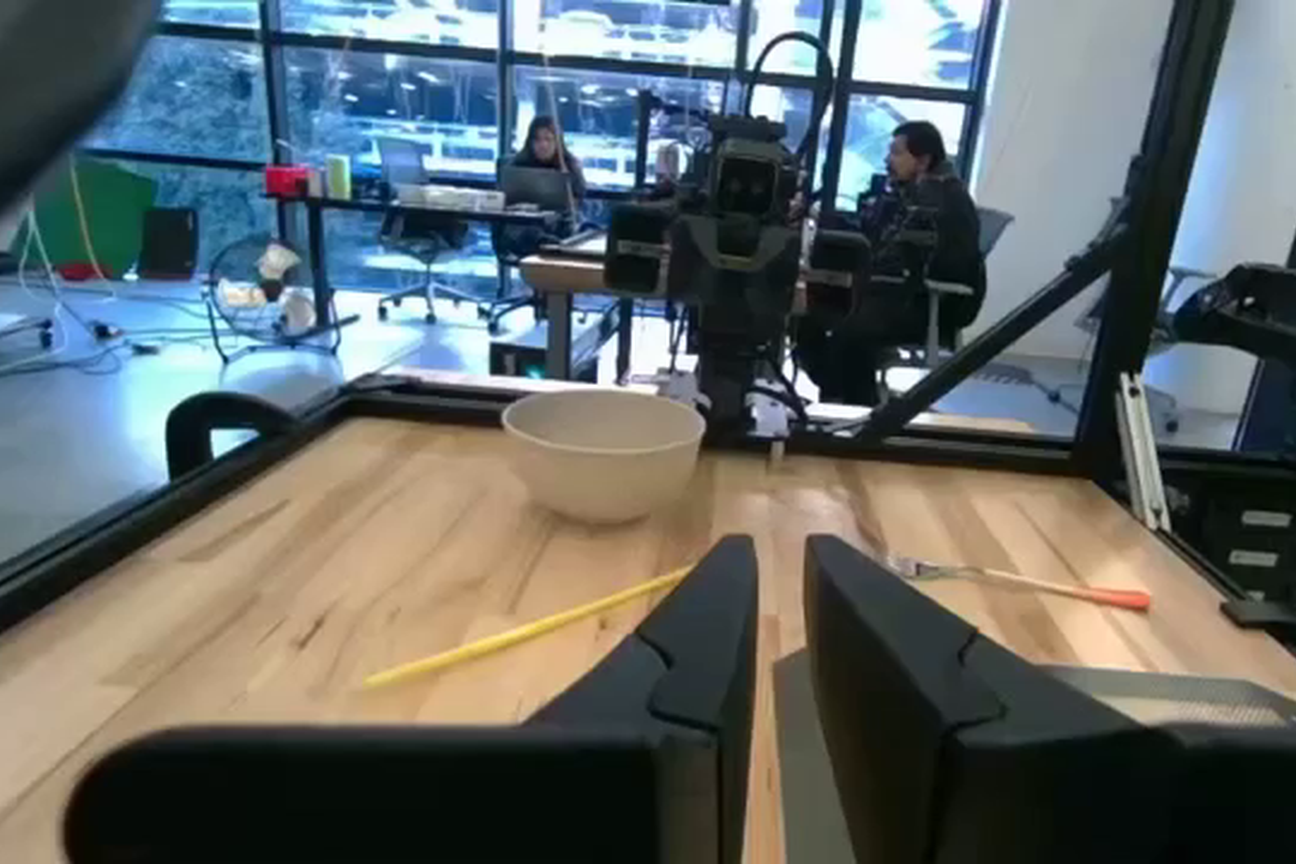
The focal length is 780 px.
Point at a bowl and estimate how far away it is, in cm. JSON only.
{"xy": [615, 476], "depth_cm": 54.6}
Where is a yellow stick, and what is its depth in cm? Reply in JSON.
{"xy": [529, 632], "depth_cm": 43.9}
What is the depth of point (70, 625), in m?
0.409
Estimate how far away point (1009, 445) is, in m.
0.804
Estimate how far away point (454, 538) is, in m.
0.541
